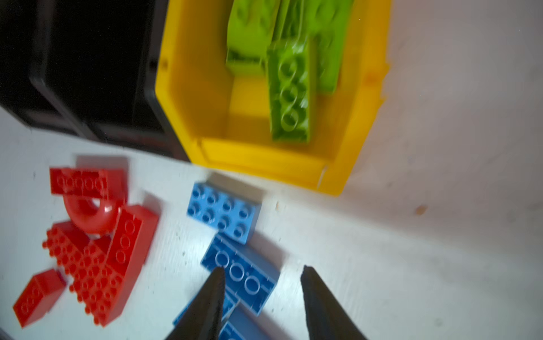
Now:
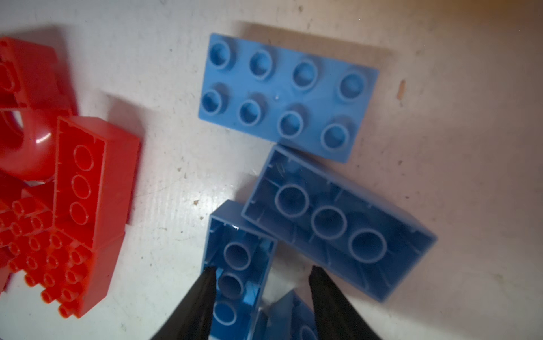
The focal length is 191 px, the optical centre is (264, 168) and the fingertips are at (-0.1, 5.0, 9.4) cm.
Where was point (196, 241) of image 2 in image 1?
[181, 278]
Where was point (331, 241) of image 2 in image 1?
[237, 282]
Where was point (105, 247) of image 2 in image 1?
[130, 278]
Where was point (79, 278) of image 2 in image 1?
[111, 297]
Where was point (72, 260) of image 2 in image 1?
[111, 285]
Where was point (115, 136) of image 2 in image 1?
[147, 216]
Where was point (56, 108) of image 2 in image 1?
[118, 198]
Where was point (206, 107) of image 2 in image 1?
[189, 212]
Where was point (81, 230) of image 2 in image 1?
[120, 267]
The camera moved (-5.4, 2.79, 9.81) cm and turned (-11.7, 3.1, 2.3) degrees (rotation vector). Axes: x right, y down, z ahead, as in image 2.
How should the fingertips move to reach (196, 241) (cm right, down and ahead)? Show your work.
Same point in image 1: (181, 278)
Lens distortion: small, but non-square pixels can throw off triangulation
Depth ≈ 11.8 cm
Right of the camera ≈ -4.2 cm
Down from the camera ≈ 4.2 cm
Offset = (right, down, depth) - fingertips = (-4.2, 4.2, 11.8) - (-0.1, 5.0, 9.4) = (-4.1, -0.8, 2.4) cm
Between the fingers? no
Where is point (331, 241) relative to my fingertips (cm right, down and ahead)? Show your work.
Same point in image 1: (237, 282)
Lens distortion: small
Without the rotation = (237, 282) rotated by (11.7, -3.1, -2.3) degrees = (233, 236)
Disparity in x = 233 - 331 = -98 px
Pixels from centre = 233 - 264 = -31 px
Depth = (focal length * move right - pixels from centre * move ahead) / disparity = (191 * (-5.4) - (-31) * 9.81) / (-98) = (-1031.4 - (-304.11)) / (-98) = -727.29 / (-98) = 7.4 cm
Right of the camera = (x - centre x) * depth / focal length = (331 - 264) * 7.4 / 191 = 2.6 cm
Down from the camera = (y - centre y) * depth / focal length = (241 - 168) * 7.4 / 191 = 2.8 cm
Offset = (right, down, depth) - fingertips = (2.6, 2.8, 7.4) - (-0.1, 5.0, 9.4) = (2.7, -2.2, -2.0) cm
Between the fingers? no
